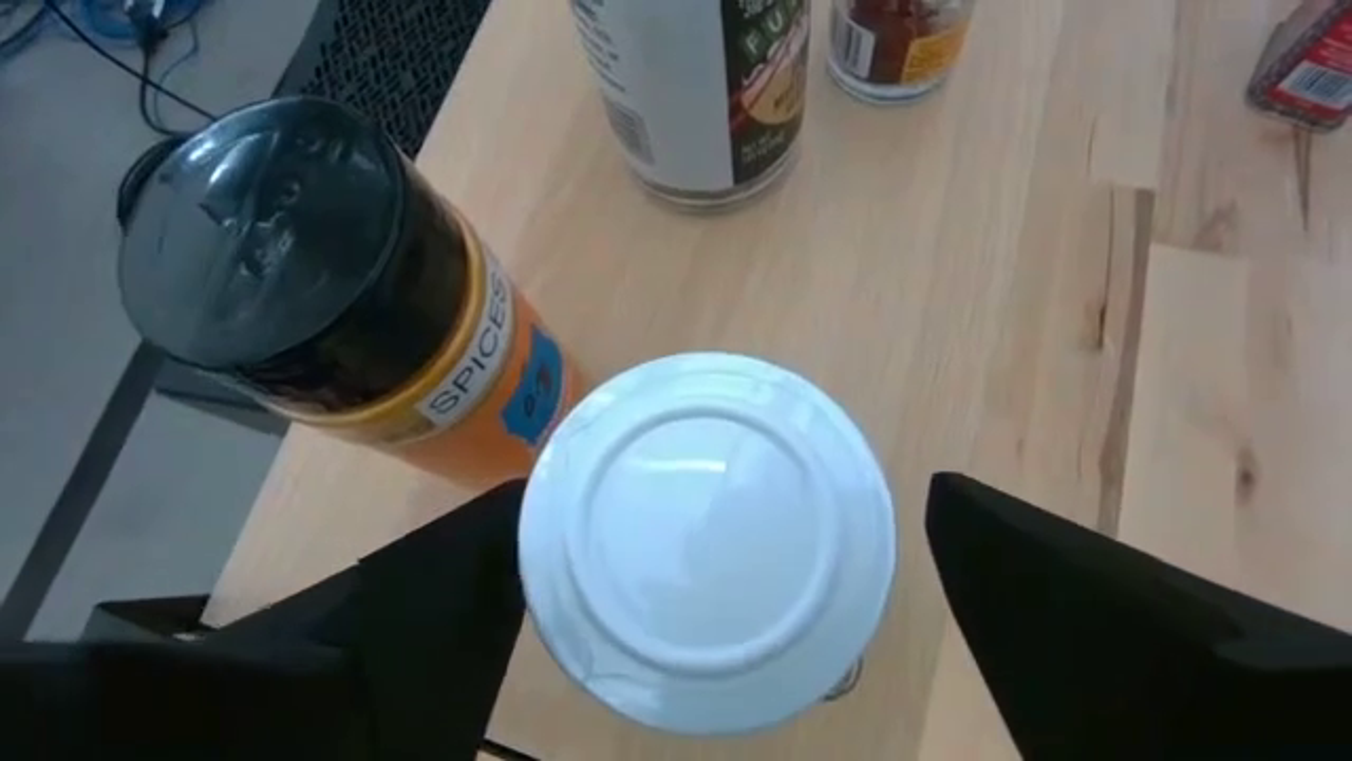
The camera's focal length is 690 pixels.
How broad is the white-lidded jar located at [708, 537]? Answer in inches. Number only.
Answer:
1.7
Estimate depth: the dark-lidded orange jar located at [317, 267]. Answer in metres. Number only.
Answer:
0.093
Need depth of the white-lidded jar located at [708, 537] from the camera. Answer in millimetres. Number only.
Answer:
77
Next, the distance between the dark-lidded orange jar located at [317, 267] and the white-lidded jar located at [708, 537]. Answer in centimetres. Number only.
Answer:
6.4
